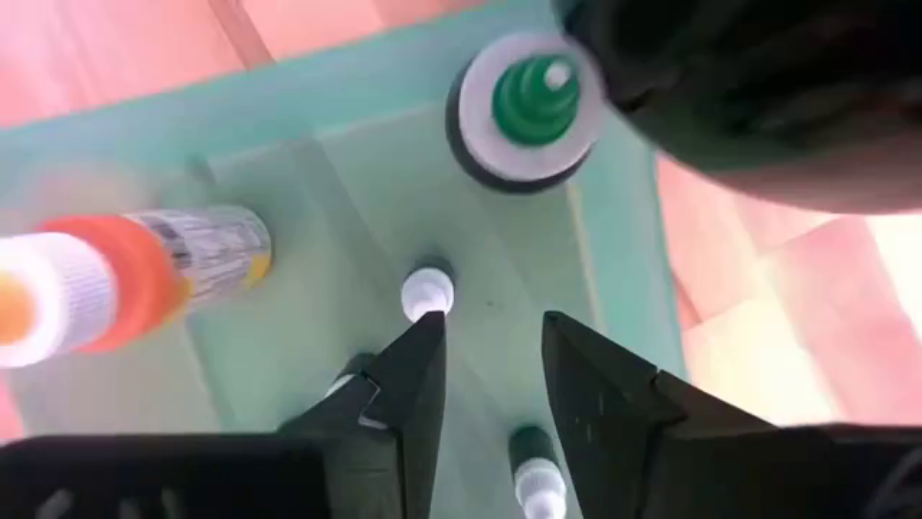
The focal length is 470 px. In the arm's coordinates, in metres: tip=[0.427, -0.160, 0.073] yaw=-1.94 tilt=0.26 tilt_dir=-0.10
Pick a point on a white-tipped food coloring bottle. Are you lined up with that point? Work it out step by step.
White-tipped food coloring bottle: pixel (427, 293)
Going straight down, the gripper lands at: (500, 283)
Error right in the image: about -0.022 m
Error up in the image: about 0.005 m, ignoring height (the point only appears below the landing spot because of the viewpoint)
Image right, in the arm's axes = (cos(yaw), sin(yaw)) = (cos(-1.94), sin(-1.94)) = (-0.361, -0.933)
Image up, in the arm's axes = (-sin(yaw), cos(yaw)) = (0.933, -0.361)
Move = error right * image right + error up * image up = -0.022 * (-0.361, -0.933) + 0.005 * (0.933, -0.361) = (0.013, 0.019) m
Target = tip + move = (0.427, -0.160) + (0.013, 0.019) = (0.440, -0.141) m
Length of the move = sqrt(0.013^2 + 0.019^2) = 0.023 m
Lined up (within 0.02 m)? 0.023 >= 0.02, so no
